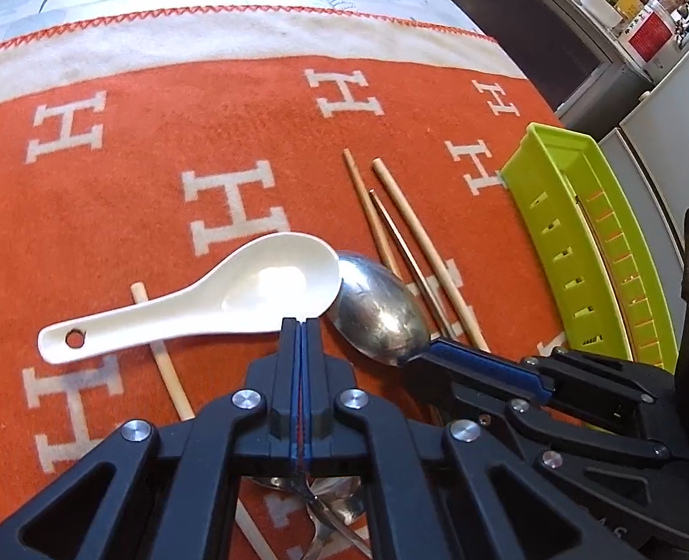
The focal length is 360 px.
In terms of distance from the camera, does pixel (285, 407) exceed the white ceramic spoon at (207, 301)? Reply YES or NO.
NO
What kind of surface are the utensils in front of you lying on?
A soft, patterned cloth or blanket
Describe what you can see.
Several chopsticks, a white spoon and a shiny metal spoon are lying on an orange cloth patterned with pale H shapes, with more metal utensils partly hidden behind the black gripper. A second black gripper reaches in from the right near the metal spoon. A lime green slotted basket stands on the right, and part of a cluttered room shows behind it.
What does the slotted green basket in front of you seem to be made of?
Plastic
